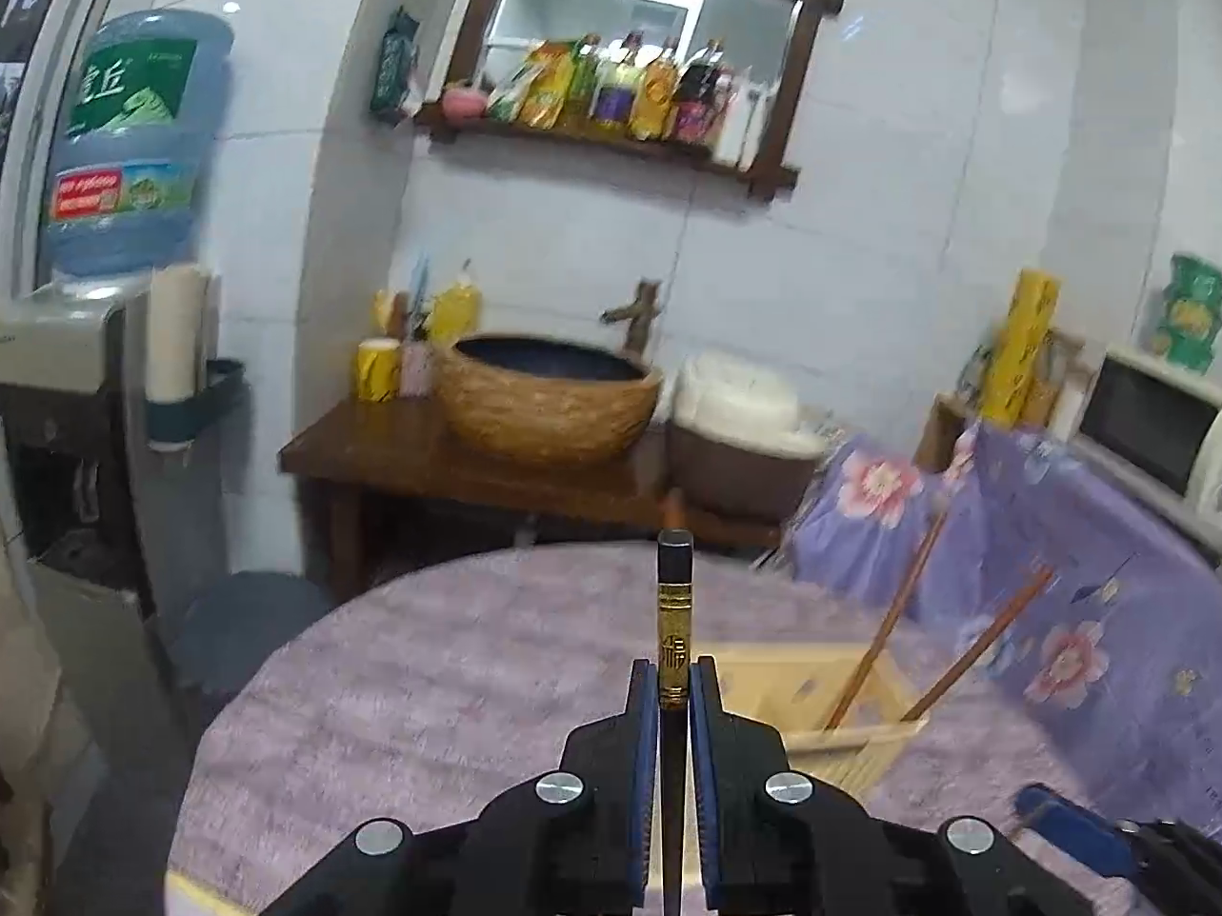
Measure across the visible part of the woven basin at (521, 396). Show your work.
Physical size ≈ 34.2 cm
Opposite edges: (436, 385), (650, 418)
Apparent size = √((650 - 436)² + (418 - 385)²) = 217 px
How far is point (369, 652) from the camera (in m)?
0.448
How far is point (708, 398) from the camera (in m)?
0.799
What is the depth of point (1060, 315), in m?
1.114
